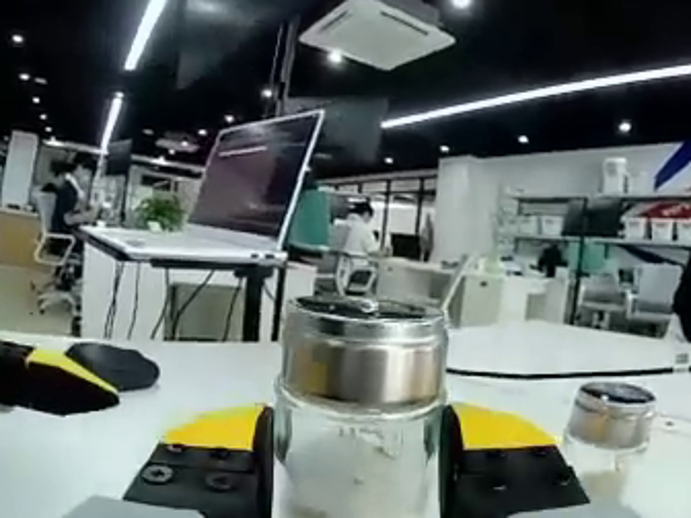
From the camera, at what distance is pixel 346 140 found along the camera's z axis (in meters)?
1.931

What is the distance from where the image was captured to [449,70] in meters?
4.166

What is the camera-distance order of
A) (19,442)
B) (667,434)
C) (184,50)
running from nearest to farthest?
(19,442)
(667,434)
(184,50)

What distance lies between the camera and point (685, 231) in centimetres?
362.1

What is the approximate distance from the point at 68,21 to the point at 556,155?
604.9cm

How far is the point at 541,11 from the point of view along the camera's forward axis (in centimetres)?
284.6

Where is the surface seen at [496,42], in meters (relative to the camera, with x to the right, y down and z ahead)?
(1.399, -1.980, 3.474)

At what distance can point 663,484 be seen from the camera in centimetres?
21.8

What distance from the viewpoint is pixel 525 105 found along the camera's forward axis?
15.333 feet

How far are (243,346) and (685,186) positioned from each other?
5244 millimetres

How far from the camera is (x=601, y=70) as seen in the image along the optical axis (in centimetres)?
347.3

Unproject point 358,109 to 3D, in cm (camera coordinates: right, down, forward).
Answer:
(6.1, -70.0, 196.0)

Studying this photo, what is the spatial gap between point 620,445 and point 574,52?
4.219 m

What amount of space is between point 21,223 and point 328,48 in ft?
13.391

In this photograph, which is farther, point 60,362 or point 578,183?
point 578,183

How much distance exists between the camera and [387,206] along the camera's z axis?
6000 millimetres

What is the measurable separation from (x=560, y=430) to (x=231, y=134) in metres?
0.805

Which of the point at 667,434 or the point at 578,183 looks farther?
the point at 578,183

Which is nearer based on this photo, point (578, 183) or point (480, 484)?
point (480, 484)

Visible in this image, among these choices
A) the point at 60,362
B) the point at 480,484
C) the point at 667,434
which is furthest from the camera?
the point at 667,434

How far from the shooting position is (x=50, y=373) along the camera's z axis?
0.530 ft

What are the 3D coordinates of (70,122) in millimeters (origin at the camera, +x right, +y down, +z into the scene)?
(-4235, -1970, 5449)

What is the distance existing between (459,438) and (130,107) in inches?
258.14
